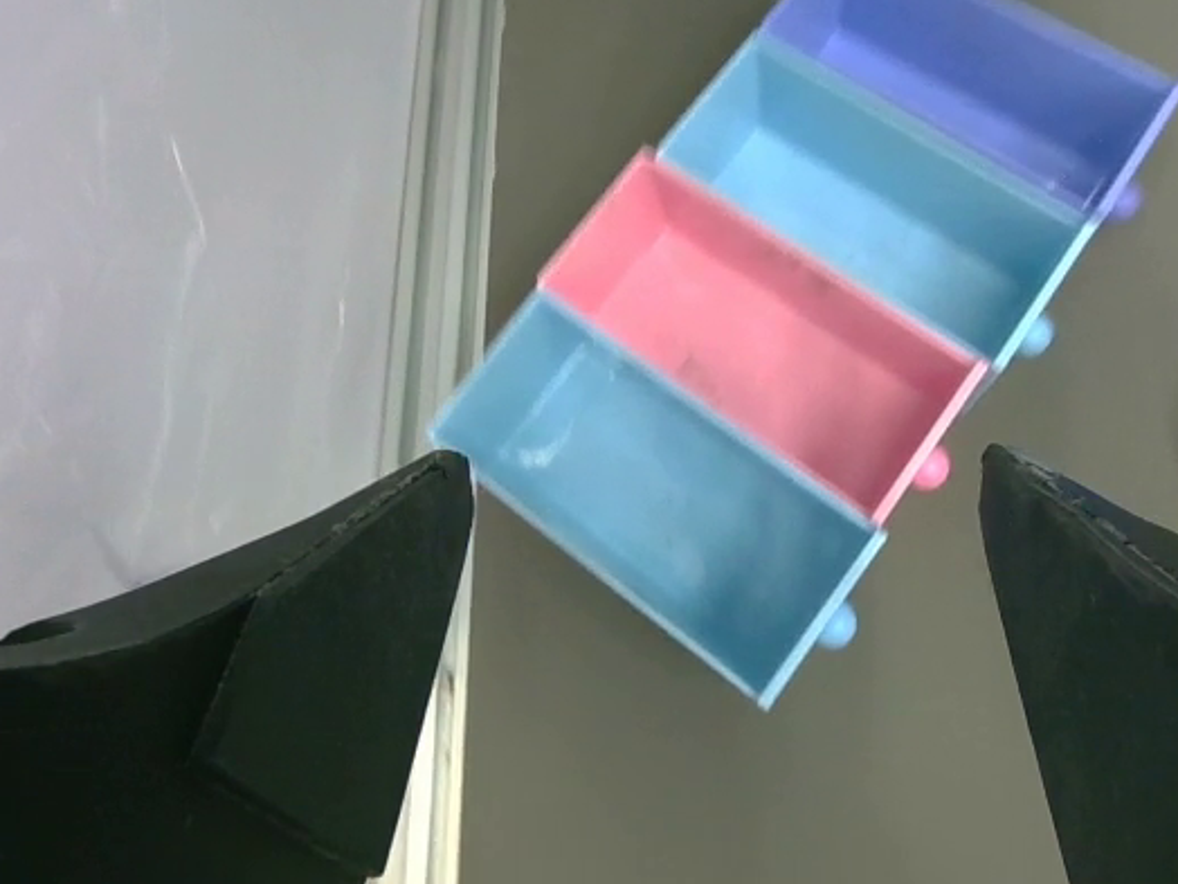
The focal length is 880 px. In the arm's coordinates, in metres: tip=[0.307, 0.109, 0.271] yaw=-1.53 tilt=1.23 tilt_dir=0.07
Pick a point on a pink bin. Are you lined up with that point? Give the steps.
Pink bin: pixel (850, 390)
Spot straight below the gripper: (778, 600)
Error right in the picture: about 0.036 m
Error up in the picture: about 0.093 m
Picture right, in the arm's axes = (cos(yaw), sin(yaw)) = (cos(-1.53), sin(-1.53)) = (0.041, -0.999)
Picture up, in the arm's axes = (-sin(yaw), cos(yaw)) = (0.999, 0.041)
Move = error right * picture right + error up * picture up = 0.036 * (0.041, -0.999) + 0.093 * (0.999, 0.041) = (0.094, -0.032) m
Target = tip + move = (0.307, 0.109) + (0.094, -0.032) = (0.401, 0.077) m
Distance to move = sqrt(0.094^2 + (-0.032)^2) = 0.099 m
Lined up (within 0.02 m)? 0.099 >= 0.02, so no
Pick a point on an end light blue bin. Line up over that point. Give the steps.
End light blue bin: pixel (666, 502)
Spot straight below the gripper: (778, 600)
Error right in the picture: about -0.049 m
Error up in the picture: about 0.043 m
Picture right, in the arm's axes = (cos(yaw), sin(yaw)) = (cos(-1.53), sin(-1.53)) = (0.041, -0.999)
Picture up, in the arm's axes = (-sin(yaw), cos(yaw)) = (0.999, 0.041)
Move = error right * picture right + error up * picture up = -0.049 * (0.041, -0.999) + 0.043 * (0.999, 0.041) = (0.041, 0.051) m
Target = tip + move = (0.307, 0.109) + (0.041, 0.051) = (0.348, 0.160) m
Distance to move = sqrt(0.041^2 + 0.051^2) = 0.065 m
Lined up already (within 0.02 m)? 0.065 >= 0.02, so no
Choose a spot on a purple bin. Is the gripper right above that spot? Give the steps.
Purple bin: pixel (1021, 86)
Spot straight below the gripper: (778, 600)
Error right in the picture: about 0.121 m
Error up in the picture: about 0.229 m
Picture right, in the arm's axes = (cos(yaw), sin(yaw)) = (cos(-1.53), sin(-1.53)) = (0.041, -0.999)
Picture up, in the arm's axes = (-sin(yaw), cos(yaw)) = (0.999, 0.041)
Move = error right * picture right + error up * picture up = 0.121 * (0.041, -0.999) + 0.229 * (0.999, 0.041) = (0.234, -0.111) m
Target = tip + move = (0.307, 0.109) + (0.234, -0.111) = (0.541, -0.002) m
Distance to move = sqrt(0.234^2 + (-0.111)^2) = 0.259 m
Lined up (within 0.02 m)? 0.259 >= 0.02, so no
